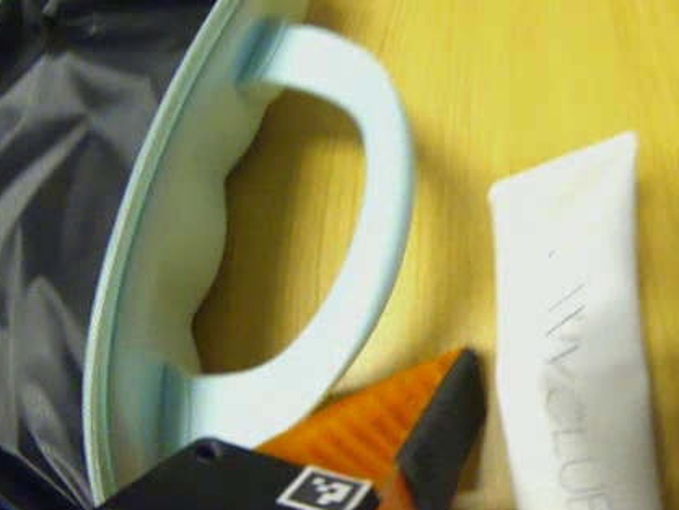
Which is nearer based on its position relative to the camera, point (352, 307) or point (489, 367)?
point (352, 307)

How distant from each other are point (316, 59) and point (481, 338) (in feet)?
0.38

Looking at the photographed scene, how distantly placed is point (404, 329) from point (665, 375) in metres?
0.09

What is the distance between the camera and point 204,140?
16.6cm

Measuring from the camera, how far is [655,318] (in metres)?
0.15

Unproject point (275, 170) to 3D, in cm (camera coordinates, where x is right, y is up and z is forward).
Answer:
(-2.8, 3.7, 21.7)

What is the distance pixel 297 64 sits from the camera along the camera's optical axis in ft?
0.55

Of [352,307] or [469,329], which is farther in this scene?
[469,329]

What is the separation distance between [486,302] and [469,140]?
76mm

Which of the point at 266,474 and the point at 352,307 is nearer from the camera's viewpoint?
the point at 266,474

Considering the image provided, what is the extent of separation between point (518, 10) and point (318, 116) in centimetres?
12.1

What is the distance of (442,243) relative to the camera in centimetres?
18.6

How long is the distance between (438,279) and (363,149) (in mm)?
69

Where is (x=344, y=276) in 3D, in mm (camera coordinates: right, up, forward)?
(1, -6, 128)

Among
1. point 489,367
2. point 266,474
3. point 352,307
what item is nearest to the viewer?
point 266,474

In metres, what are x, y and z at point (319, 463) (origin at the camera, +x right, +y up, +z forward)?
(-0.009, -0.049, 0.104)

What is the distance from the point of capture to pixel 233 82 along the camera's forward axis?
0.17 metres

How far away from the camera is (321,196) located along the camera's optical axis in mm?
206

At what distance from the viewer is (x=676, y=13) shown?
0.662 ft

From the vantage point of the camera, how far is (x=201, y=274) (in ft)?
0.58

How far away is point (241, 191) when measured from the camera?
0.710 ft

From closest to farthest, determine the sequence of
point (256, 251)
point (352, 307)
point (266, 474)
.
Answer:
point (266, 474)
point (352, 307)
point (256, 251)
